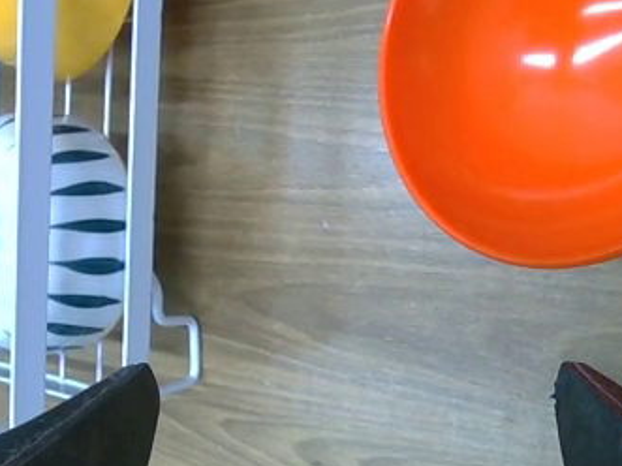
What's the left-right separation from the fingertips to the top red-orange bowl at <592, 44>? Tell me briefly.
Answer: Best guess: 6.3 centimeters right.
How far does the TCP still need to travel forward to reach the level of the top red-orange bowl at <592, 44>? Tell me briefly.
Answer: Around 9.5 centimeters forward.
